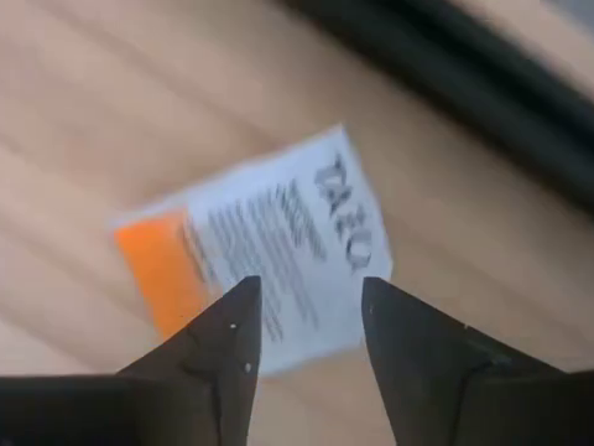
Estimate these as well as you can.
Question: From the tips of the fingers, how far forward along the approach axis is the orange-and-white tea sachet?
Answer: 21 millimeters

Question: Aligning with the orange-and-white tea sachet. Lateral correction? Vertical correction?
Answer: left: 17 millimeters, then up: 2 millimeters

